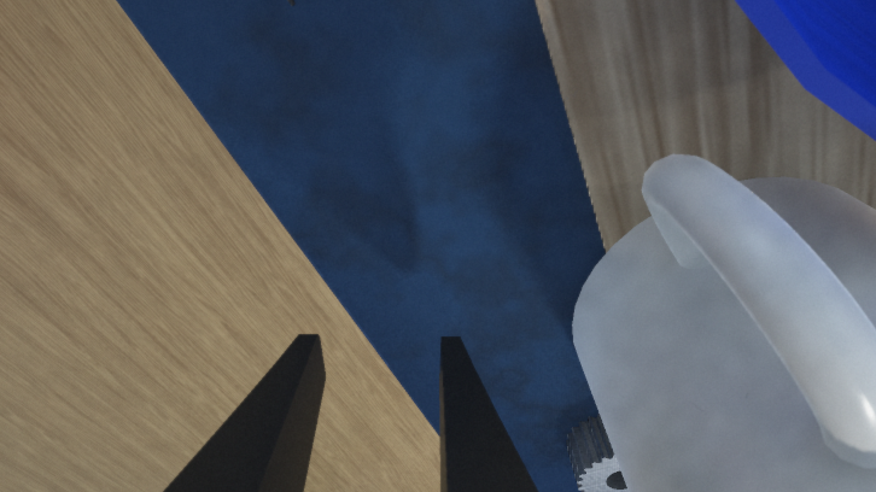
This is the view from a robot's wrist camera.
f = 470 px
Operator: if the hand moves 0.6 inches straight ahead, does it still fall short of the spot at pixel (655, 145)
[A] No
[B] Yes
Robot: B
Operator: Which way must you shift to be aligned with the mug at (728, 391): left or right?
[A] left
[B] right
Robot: B
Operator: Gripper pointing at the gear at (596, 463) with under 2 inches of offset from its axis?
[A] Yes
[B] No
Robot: B
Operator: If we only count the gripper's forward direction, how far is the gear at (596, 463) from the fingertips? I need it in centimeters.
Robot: 1.0 centimeters
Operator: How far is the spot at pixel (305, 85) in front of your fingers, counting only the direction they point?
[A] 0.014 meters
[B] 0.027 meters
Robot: B
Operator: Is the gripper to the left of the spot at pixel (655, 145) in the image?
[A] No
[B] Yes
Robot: B
